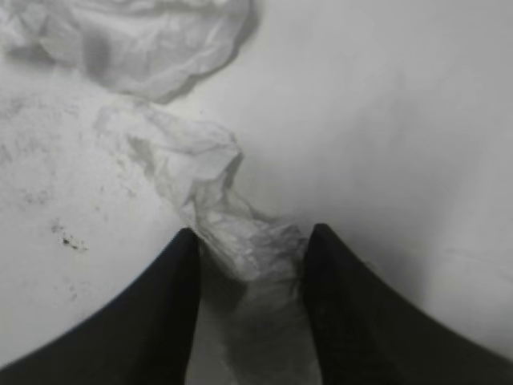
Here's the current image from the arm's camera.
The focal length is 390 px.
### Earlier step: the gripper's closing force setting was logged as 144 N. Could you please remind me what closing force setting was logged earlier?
It was 144 N.

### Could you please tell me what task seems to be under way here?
The gripper seems to be picking up or handling a crumpled piece of thin, whitish material.

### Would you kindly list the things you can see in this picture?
I can see two dark gripper fingers, crumpled whitish pieces of thin material, and a pale surface with dark specks.

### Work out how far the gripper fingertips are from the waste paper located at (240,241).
0.9 cm away.

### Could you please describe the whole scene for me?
Two dark gripper fingers reach in from the bottom of the view, with a crumpled, whitish, thin sheet-like material between them. Another crumpled pale piece lies near the top left. The surface beneath is light grey with some small dark specks on the left, and the image is rather blurry.

